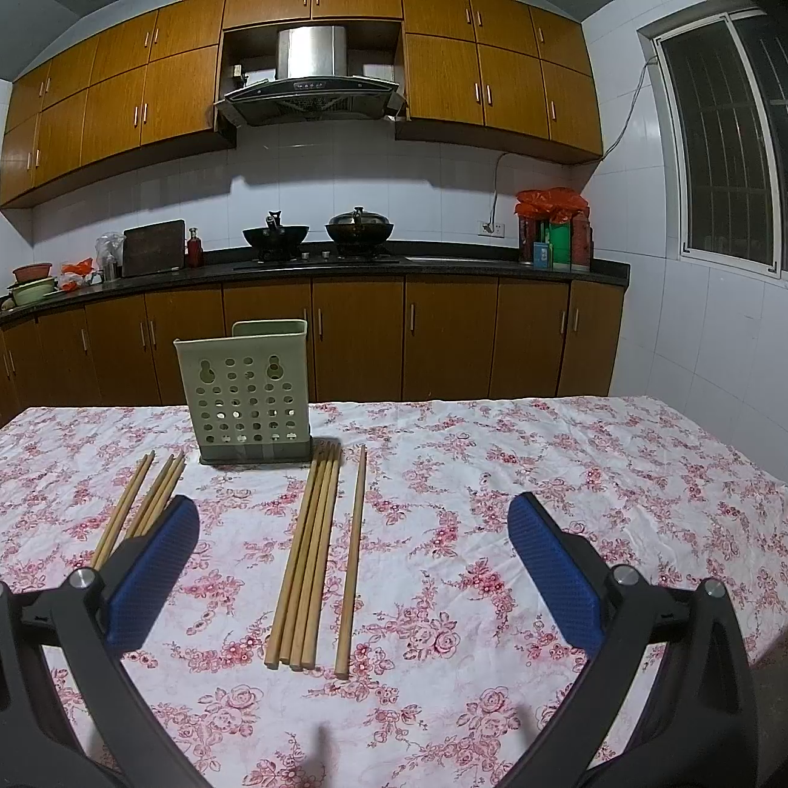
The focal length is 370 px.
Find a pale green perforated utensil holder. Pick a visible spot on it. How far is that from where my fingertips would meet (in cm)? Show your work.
Where the fingertips would meet: pixel (358, 498), depth ≈ 12.9 cm
Pale green perforated utensil holder: pixel (244, 384), depth ≈ 36.6 cm
Ahead = object depth − fingertip depth = 36.6 − 12.9 = 23.7 cm
Right of the fingertips ≈ -11.3 cm
Down from the fingertips ≈ -4.8 cm
Straight-line distance = √(ahead² + right² + down²) = √(23.7² + (-11.3)² + (-4.8)²) = 26.7 cm
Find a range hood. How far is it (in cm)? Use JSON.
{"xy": [312, 86], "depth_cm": 124.0}
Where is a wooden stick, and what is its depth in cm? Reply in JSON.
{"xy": [271, 657], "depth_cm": 18.8}
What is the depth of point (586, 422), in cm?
48.6
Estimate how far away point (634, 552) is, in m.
0.240
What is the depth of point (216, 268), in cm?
172.7
